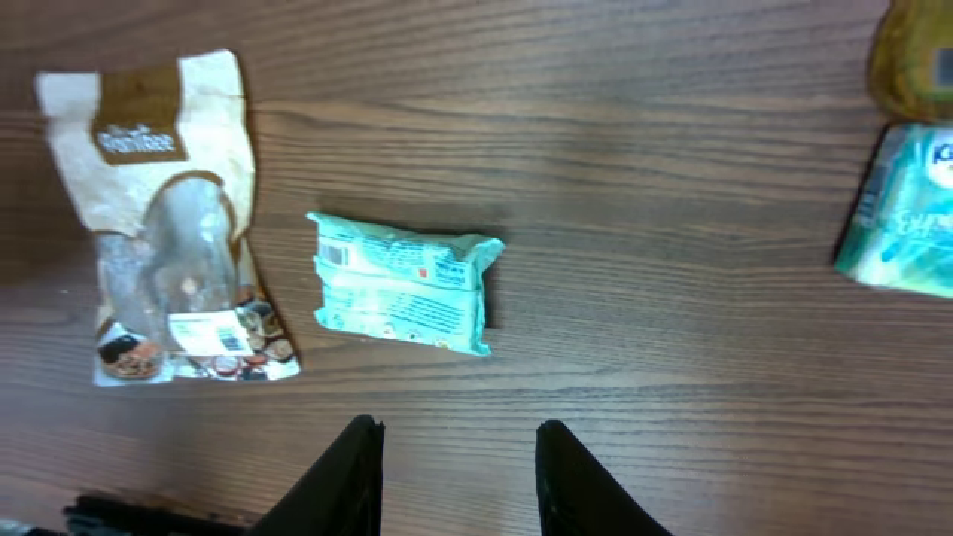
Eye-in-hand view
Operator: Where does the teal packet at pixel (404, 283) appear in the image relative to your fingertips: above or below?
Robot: above
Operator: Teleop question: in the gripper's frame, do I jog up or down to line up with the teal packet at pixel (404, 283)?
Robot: down
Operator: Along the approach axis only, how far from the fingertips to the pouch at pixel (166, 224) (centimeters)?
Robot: 23.6 cm
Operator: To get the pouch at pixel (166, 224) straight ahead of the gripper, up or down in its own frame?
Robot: down
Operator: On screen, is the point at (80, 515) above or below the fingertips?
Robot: below
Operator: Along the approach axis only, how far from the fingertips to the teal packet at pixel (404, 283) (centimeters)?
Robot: 19.2 cm
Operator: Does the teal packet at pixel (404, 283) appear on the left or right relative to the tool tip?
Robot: left
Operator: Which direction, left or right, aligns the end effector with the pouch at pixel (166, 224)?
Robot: left
